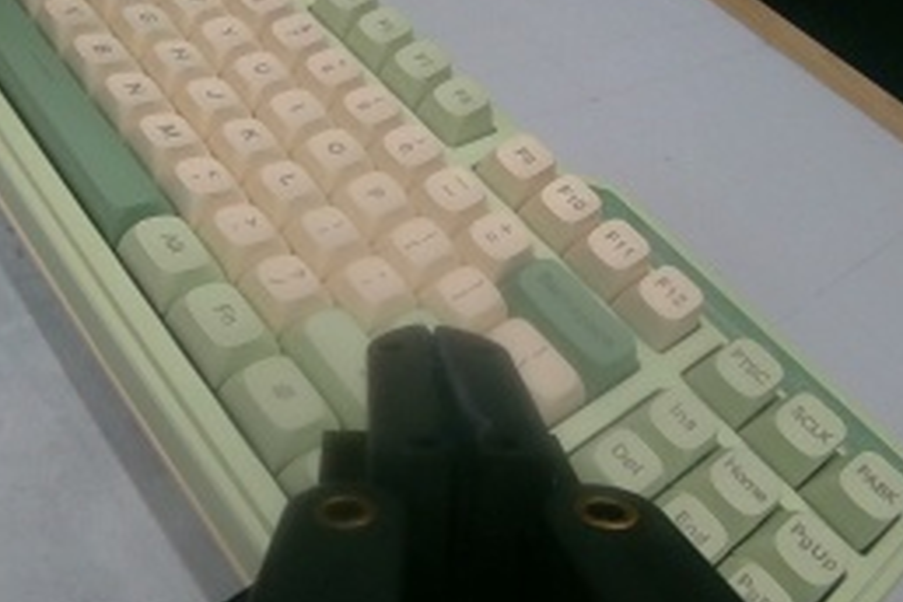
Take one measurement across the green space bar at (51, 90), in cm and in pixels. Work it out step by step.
Actual span ≈ 1.8 cm
Edge pixels: (17, 115), (72, 76)
Span in pixels = √((72 - 17)² + (115 - 76)²) = 67 px
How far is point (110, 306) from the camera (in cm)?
17.4
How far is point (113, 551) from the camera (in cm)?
16.1
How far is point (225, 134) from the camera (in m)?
0.203
